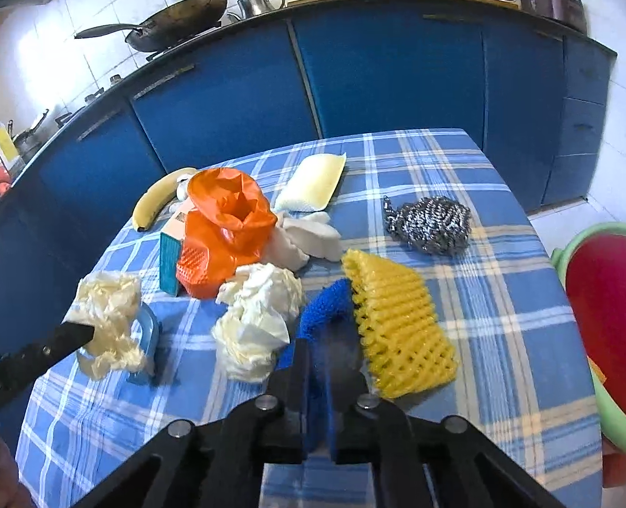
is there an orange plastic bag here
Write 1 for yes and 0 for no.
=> 1
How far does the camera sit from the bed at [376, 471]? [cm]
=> I can't answer that: there isn't a bed in the photo.
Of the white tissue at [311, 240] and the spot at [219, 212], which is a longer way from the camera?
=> The white tissue at [311, 240] is deeper.
